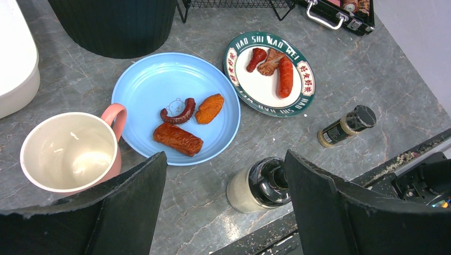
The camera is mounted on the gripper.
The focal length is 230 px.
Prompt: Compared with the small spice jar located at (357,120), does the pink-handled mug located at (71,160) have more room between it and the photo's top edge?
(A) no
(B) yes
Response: (B) yes

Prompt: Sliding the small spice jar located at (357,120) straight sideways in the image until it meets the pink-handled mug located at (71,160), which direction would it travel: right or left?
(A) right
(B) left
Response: (B) left

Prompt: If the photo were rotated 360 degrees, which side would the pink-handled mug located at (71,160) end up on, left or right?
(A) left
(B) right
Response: (A) left

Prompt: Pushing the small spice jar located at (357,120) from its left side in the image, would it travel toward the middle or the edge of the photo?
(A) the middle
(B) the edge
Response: (B) the edge

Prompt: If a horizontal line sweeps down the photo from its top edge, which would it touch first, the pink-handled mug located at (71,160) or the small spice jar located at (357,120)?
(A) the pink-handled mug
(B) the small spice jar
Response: (B) the small spice jar

